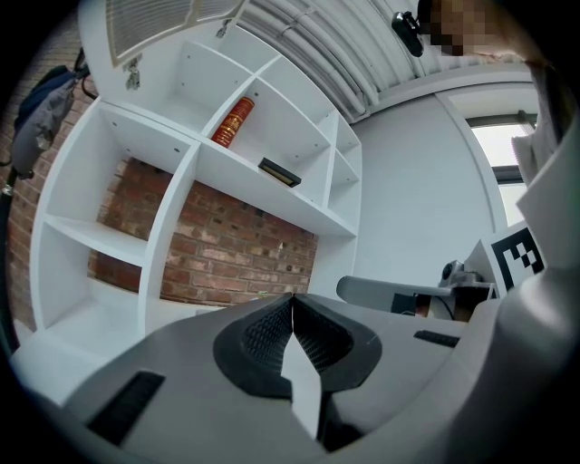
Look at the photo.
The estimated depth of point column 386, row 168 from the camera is 904 mm.
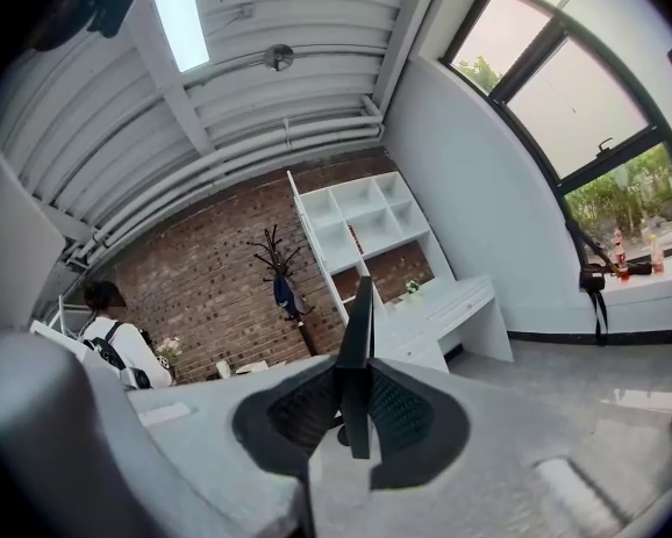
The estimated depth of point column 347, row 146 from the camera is 1870 mm.
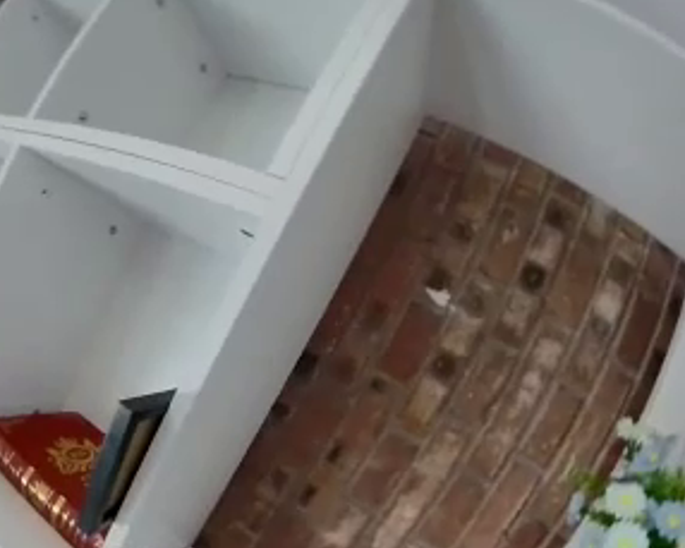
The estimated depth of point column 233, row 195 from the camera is 251 mm.
